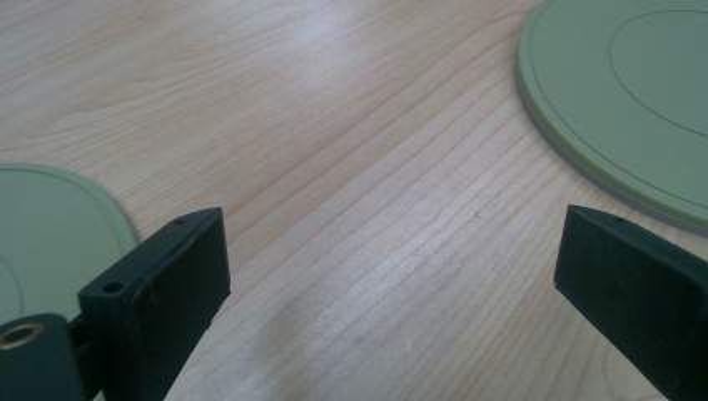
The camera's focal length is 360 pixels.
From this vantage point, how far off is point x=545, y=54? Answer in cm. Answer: It's 16.5 cm away.
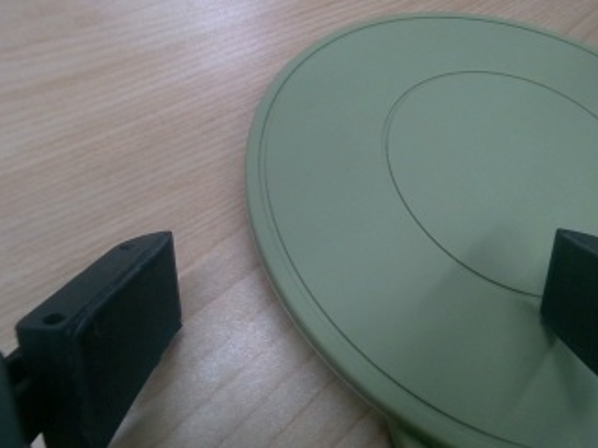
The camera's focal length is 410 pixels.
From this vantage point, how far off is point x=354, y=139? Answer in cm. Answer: It's 10.6 cm away.
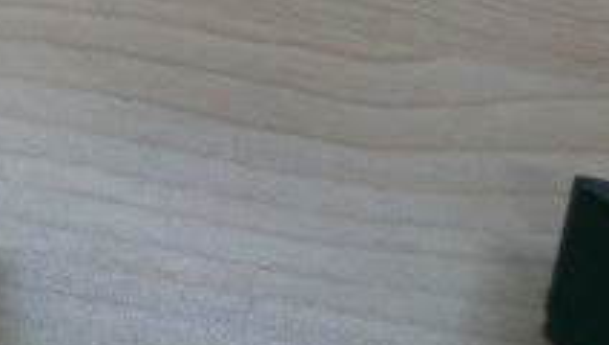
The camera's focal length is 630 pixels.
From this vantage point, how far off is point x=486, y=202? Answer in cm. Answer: It's 11.1 cm away.
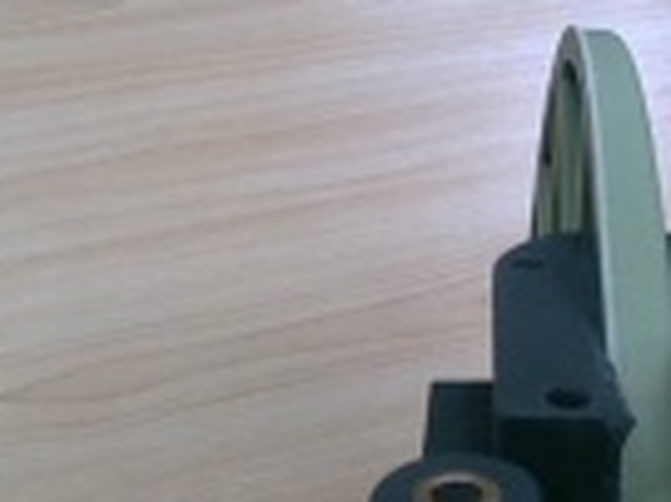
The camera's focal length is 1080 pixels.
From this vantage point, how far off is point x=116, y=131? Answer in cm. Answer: It's 34.9 cm away.
